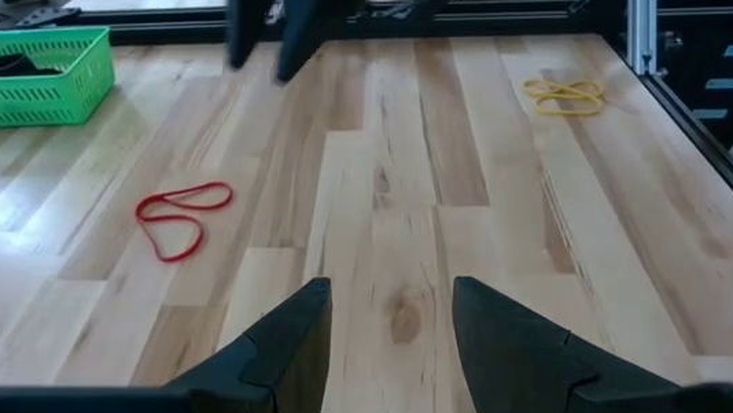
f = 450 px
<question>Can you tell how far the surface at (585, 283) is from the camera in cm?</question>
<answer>27.9</answer>
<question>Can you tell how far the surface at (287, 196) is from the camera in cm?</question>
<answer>34.7</answer>
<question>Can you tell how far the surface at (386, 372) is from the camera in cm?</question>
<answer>23.9</answer>
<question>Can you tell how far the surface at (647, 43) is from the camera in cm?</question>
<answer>47.8</answer>
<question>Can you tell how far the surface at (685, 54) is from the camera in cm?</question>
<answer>55.6</answer>
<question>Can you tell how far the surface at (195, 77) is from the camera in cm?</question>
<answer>50.2</answer>
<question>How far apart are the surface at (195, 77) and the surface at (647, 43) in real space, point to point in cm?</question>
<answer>49.1</answer>
